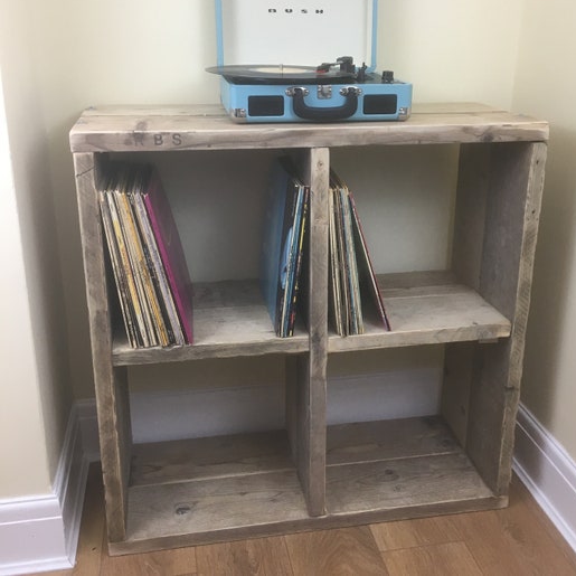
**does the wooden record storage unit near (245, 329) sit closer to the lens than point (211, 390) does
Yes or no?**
yes

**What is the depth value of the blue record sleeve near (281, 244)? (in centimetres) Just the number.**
198.4

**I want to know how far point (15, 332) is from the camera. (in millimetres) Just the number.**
1920

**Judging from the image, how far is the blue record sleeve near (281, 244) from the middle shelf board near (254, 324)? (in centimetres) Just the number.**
16.9

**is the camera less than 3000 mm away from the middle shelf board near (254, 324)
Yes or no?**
yes

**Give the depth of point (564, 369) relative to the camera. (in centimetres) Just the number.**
216.2

